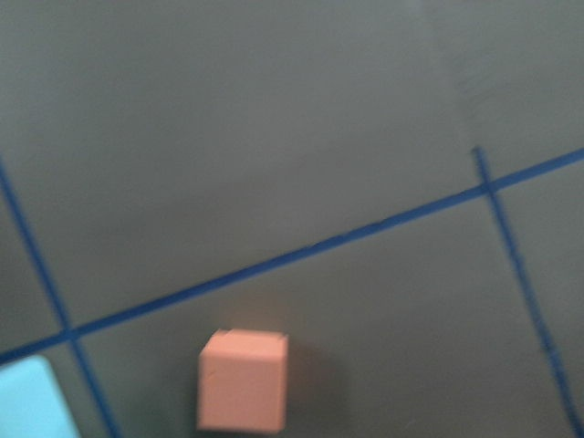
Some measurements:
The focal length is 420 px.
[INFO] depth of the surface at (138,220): 37.1 centimeters.
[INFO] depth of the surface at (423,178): 37.0 centimeters.
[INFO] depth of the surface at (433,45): 36.5 centimeters.
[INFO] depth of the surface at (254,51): 36.5 centimeters.
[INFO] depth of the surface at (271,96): 36.6 centimeters.
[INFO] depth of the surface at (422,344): 37.7 centimeters.
